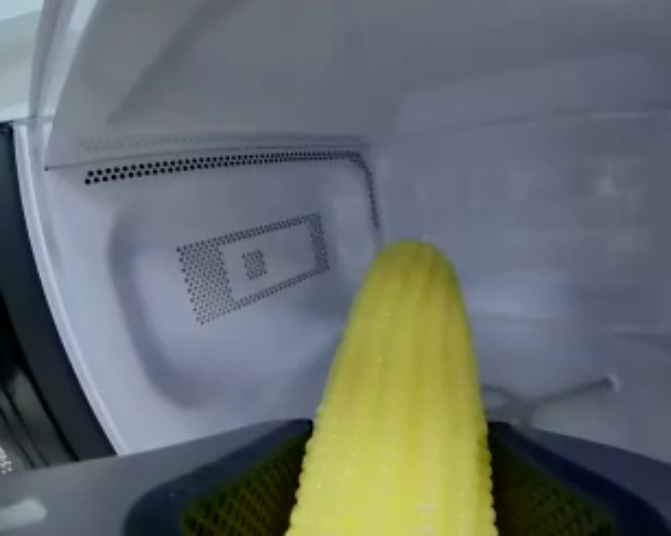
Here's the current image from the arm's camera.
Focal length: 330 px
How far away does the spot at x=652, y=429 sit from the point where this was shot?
approximately 0.112 m

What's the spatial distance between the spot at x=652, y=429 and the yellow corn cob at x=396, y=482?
approximately 0.158 m

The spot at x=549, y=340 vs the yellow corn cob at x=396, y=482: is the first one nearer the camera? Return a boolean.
false

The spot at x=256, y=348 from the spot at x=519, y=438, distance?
approximately 0.217 m

